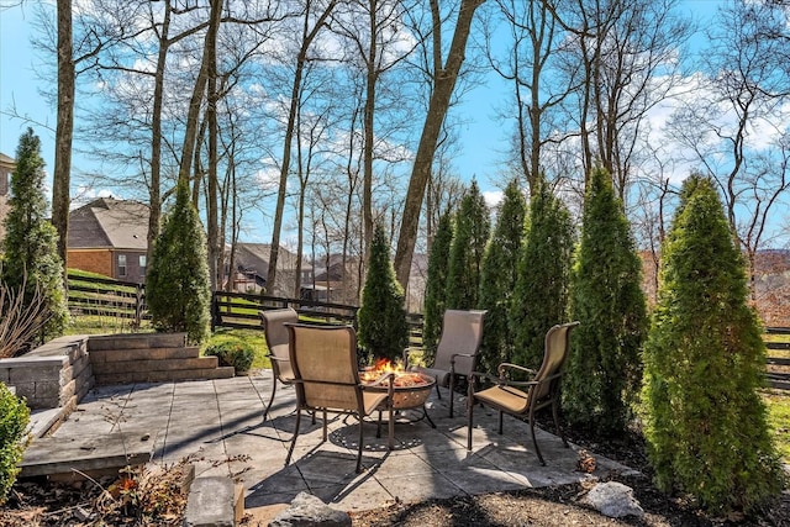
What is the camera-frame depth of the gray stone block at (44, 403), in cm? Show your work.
Opposite edges: (27, 404), (58, 403)
Actual span across the view ≈ 26.9 cm
Apparent span = √((58 − 27)² + (404 − 403)²) = 31 px
Focal length ≈ 530 px
Depth = focal length × actual span / apparent span = 530 × 26.9 / 31 = 459.9 cm
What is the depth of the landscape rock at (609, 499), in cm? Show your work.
Opposite edges: (589, 489), (644, 513)
Actual span across the view ≈ 32.3 cm
Apparent span = √((644 − 589)² + (513 − 489)²) = 60 px
Depth = focal length × actual span / apparent span = 530 × 32.3 / 60 = 285.3 cm
